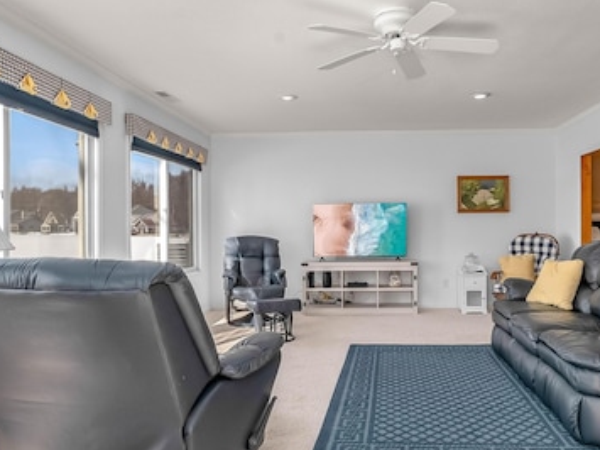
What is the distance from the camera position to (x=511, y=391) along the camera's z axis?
3014 mm

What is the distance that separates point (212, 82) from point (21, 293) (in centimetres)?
340

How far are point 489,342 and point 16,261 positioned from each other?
3.88 metres

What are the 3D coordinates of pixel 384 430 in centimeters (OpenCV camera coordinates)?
(45, 108, 259)

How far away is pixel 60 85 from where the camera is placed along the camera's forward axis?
3993 mm

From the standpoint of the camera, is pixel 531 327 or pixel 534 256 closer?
pixel 531 327

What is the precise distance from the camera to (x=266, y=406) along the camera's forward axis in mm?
2289

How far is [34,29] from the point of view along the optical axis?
3735 mm

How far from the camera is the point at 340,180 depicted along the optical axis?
690cm

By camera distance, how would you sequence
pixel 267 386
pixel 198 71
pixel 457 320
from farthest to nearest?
pixel 457 320 > pixel 198 71 > pixel 267 386

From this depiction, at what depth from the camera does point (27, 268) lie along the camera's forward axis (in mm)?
1750

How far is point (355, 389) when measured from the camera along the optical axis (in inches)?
130

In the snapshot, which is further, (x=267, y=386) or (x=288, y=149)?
(x=288, y=149)

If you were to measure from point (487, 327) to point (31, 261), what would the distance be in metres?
4.57

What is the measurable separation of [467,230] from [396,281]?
1.18 meters

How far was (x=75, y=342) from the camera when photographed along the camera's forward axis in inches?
68.9

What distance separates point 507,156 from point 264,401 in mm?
5410

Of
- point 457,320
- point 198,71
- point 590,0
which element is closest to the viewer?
point 590,0

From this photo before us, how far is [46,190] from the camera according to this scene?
414 cm

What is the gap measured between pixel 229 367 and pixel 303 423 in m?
1.03

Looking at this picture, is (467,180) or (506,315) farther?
(467,180)

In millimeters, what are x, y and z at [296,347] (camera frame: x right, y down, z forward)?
(-7, 1121, 4657)

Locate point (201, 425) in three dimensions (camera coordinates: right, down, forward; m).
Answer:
(-0.33, 0.70, 1.82)
